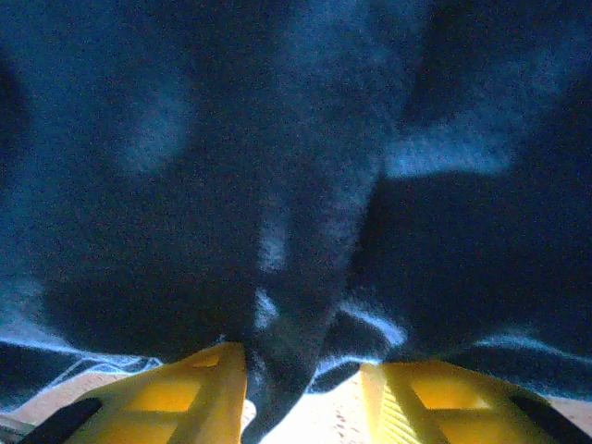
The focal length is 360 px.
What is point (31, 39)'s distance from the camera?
0.06 m

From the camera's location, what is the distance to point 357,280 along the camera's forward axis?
74mm

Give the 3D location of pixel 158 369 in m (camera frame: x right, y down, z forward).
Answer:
(-0.029, 0.030, 0.075)

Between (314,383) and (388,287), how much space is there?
40mm

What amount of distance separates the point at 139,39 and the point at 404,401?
76 millimetres

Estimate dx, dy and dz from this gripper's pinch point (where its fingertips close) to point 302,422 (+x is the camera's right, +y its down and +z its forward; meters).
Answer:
(0.001, 0.040, 0.043)

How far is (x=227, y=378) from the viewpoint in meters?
0.07

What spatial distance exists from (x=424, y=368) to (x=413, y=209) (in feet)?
0.11

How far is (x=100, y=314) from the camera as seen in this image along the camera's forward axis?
8.9 centimetres

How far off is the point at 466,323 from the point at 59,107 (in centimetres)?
8.9

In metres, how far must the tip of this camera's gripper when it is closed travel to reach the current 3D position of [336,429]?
0.06

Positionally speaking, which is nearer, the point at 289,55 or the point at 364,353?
the point at 289,55

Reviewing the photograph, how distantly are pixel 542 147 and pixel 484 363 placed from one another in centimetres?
5.1

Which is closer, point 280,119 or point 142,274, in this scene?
point 280,119

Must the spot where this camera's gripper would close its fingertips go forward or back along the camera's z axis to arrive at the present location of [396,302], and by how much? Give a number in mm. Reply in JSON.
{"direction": "back", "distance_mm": 20}

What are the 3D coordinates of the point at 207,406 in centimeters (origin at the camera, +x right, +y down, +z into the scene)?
(-1.6, 3.1, 6.2)

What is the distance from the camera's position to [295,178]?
0.07 m

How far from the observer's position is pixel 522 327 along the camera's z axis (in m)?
0.07

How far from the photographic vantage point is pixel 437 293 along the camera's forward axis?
0.07 m

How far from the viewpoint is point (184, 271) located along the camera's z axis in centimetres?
8.0

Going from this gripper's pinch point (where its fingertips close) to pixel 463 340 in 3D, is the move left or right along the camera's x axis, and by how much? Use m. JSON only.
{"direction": "right", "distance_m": 0.033}

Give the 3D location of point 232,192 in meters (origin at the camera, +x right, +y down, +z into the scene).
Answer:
(-0.012, -0.006, 0.069)

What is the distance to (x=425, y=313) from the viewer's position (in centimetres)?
7.2
